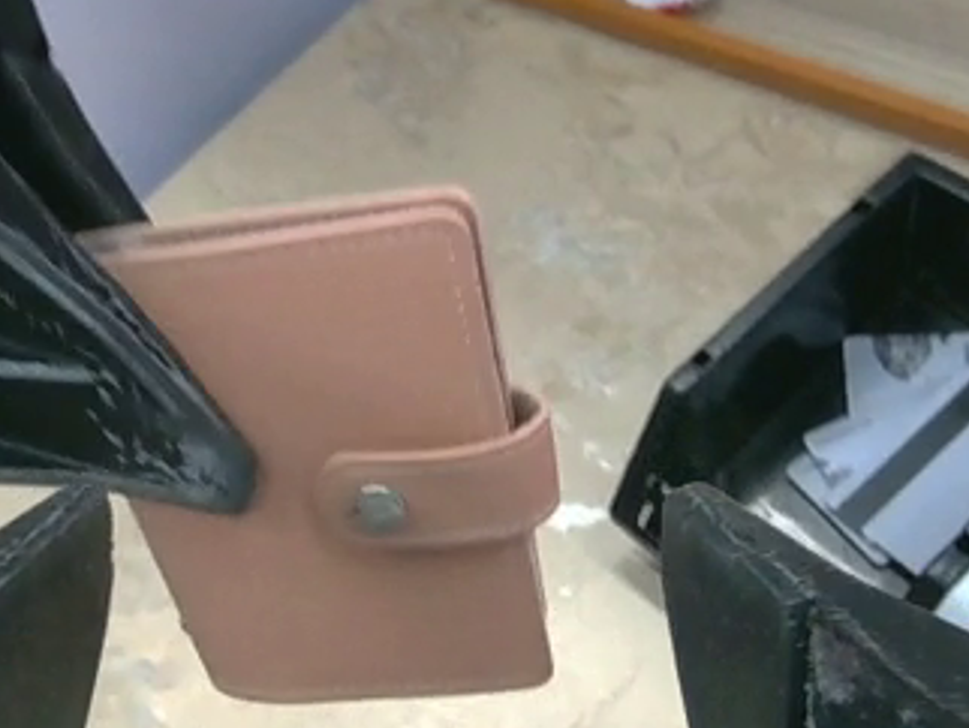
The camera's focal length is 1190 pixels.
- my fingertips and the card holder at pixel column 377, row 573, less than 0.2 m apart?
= yep
